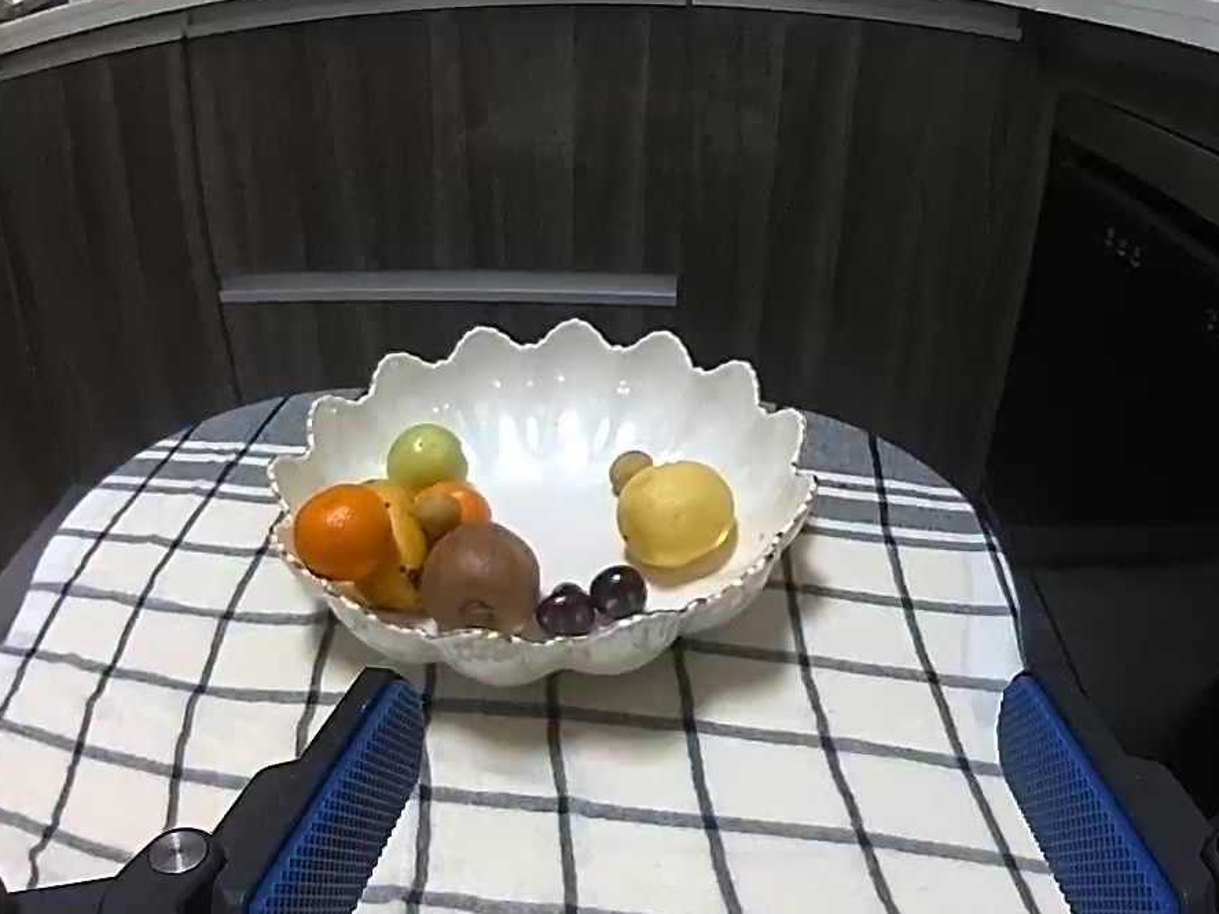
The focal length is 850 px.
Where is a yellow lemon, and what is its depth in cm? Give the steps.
Position in the image: (679, 518)
Endpoints: (621, 534), (731, 492)
Size in the image = √((731 − 621)² + (534 − 492)²) = 118 px
Actual size ≈ 6.0 cm
Distance = focal length × actual size / size in the image = 850 × 6.0 / 118 = 43.2 cm
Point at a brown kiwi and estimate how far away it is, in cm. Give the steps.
Position in the image: (481, 575)
Endpoints: (421, 571), (540, 579)
Size in the image = √((540 − 421)² + (579 − 571)²) = 119 px
Actual size ≈ 5.6 cm
Distance = focal length × actual size / size in the image = 850 × 5.6 / 119 = 40.0 cm
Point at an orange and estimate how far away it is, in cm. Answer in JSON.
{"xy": [341, 532], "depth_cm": 35.3}
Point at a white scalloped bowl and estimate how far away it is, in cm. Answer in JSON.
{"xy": [544, 435], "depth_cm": 53.5}
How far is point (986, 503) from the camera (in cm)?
105.9
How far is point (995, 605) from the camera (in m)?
0.44
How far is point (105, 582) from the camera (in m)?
0.41
